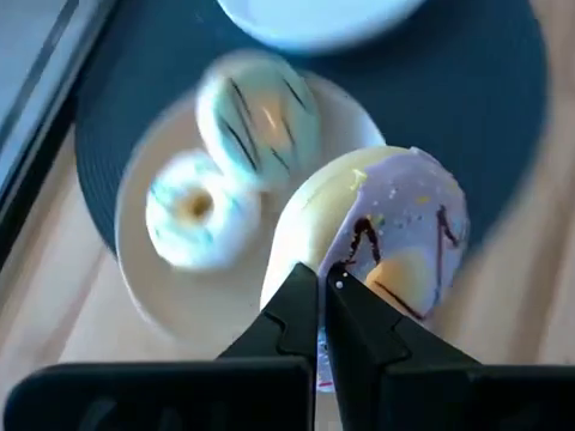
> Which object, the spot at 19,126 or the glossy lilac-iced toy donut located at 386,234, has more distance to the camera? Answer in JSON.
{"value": "spot at 19,126"}
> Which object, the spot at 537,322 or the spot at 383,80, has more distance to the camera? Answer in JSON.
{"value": "spot at 383,80"}
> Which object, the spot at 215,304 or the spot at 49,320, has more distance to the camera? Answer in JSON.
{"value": "spot at 49,320"}
